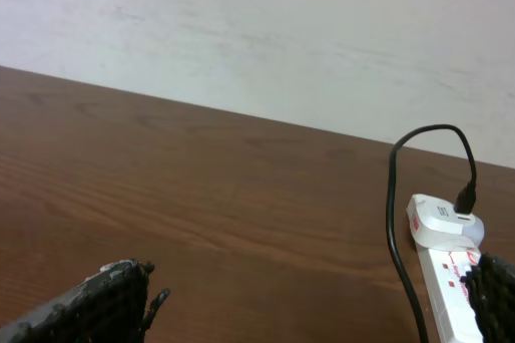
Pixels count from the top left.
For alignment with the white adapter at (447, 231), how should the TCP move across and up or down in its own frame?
14.5 centimeters right, then 12.1 centimeters down
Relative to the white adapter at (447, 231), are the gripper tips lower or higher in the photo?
lower
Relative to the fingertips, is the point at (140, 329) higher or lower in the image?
lower
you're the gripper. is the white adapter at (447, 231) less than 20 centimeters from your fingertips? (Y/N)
N
